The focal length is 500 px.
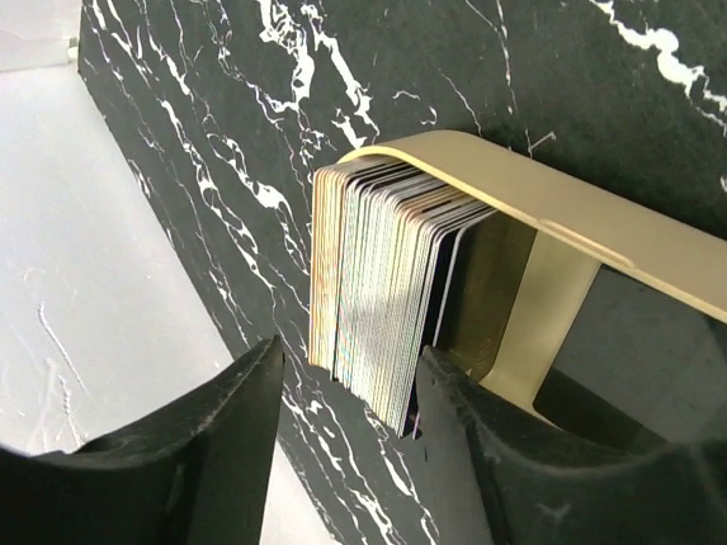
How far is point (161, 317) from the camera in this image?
17.26 inches

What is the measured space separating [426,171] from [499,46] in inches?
2.11

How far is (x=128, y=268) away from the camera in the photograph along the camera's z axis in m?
0.44

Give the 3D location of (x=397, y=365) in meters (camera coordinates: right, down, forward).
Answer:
(0.011, 0.031, 0.163)

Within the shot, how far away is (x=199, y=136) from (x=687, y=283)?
298 mm

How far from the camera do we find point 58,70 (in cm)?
46.7

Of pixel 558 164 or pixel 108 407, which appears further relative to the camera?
pixel 108 407

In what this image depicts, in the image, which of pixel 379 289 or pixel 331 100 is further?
pixel 331 100

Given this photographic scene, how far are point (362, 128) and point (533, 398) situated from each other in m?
0.13

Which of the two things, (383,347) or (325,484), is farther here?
(325,484)

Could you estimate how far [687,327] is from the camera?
0.14 m

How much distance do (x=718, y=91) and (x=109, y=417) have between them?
427 mm

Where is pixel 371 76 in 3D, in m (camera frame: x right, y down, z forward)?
(0.003, -0.080, 0.206)

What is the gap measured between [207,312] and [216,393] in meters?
0.35

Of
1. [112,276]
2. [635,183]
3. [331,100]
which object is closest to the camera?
[635,183]

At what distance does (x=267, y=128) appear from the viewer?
272 millimetres

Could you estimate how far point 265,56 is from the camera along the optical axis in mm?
250

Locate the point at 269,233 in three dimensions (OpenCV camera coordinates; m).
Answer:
(-0.058, -0.024, 0.309)

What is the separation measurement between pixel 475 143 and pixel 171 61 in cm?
24.3

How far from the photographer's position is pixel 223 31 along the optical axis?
268 millimetres

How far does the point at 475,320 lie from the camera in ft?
0.55

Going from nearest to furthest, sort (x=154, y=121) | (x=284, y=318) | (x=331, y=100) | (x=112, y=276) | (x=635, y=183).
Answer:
1. (x=635, y=183)
2. (x=331, y=100)
3. (x=284, y=318)
4. (x=154, y=121)
5. (x=112, y=276)

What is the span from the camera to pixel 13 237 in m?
0.40
